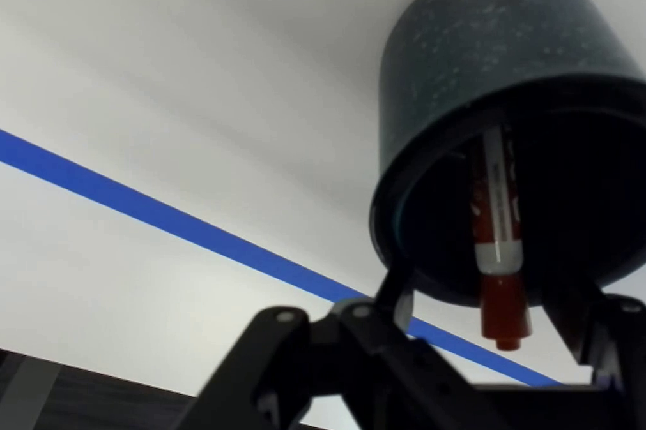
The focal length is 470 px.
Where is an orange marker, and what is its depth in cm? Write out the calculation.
Location: (494, 205)
Opposite edges: (474, 241), (521, 236)
Size in pixels = sqrt((521 - 474)**2 + (241 - 236)**2) = 47 px
Actual size ~ 1.6 cm
Distance = focal length * actual size / size in pixels = 470 * 1.6 / 47 = 16.0 cm
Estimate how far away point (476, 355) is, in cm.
42.9
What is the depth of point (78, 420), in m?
2.325
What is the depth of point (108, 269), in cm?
31.3
